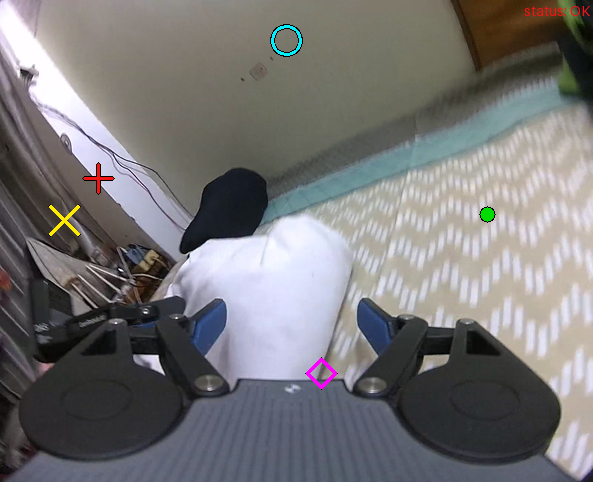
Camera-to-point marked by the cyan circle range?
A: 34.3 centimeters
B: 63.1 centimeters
A
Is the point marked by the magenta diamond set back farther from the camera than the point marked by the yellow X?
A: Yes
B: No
B
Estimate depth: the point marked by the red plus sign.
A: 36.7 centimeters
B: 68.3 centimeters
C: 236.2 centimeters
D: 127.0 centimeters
B
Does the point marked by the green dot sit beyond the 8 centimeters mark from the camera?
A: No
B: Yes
B
